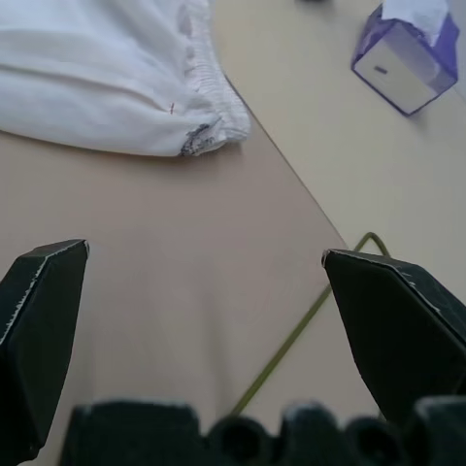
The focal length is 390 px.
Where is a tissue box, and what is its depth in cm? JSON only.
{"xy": [410, 68], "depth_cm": 40.7}
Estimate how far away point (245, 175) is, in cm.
27.6
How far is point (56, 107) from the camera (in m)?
0.212
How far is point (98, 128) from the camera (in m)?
0.220
